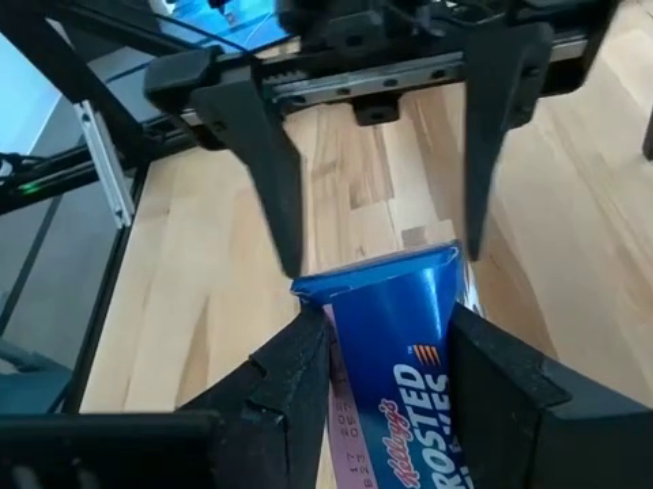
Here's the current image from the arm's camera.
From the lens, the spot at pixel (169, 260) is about 480 millimeters away.
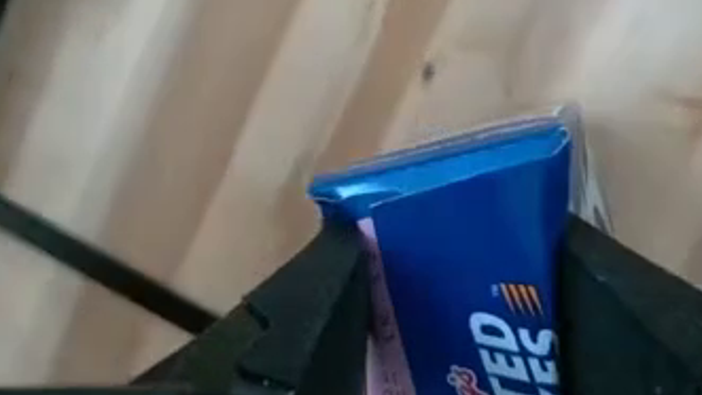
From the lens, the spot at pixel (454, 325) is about 96 millimeters away.
